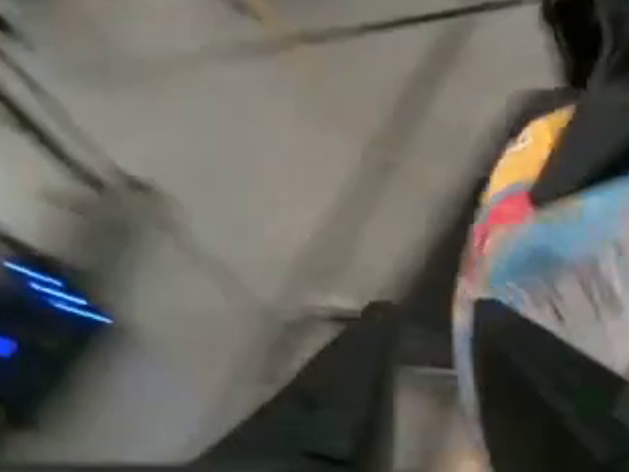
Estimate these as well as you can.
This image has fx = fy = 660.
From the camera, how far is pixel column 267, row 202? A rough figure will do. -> I'd say 8ft.
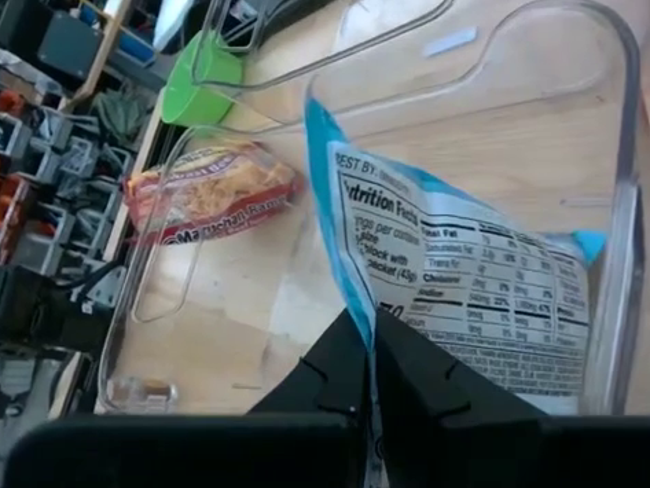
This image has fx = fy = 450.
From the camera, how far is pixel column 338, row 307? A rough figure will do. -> I'd say 1ft.
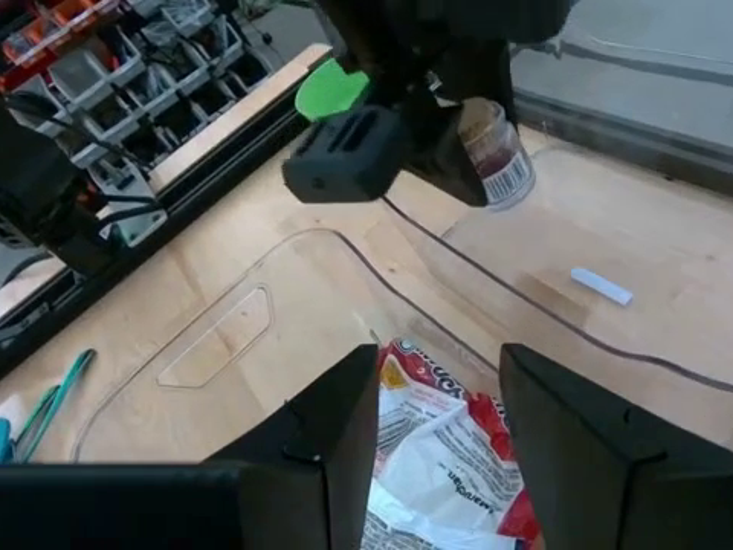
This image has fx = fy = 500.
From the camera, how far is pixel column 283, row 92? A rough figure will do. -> I'd say 2ft.
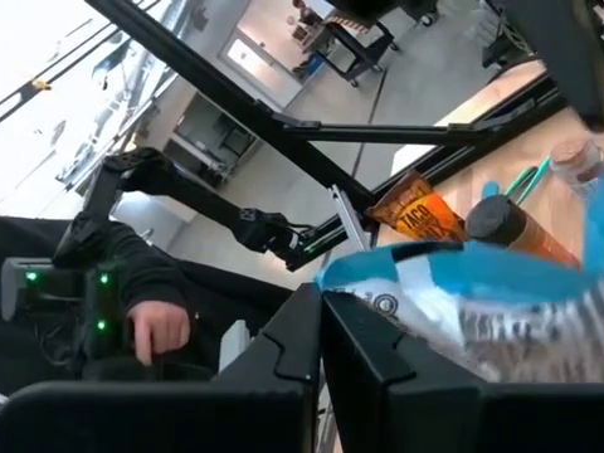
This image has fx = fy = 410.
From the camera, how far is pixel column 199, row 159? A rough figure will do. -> I'd say 18ft.
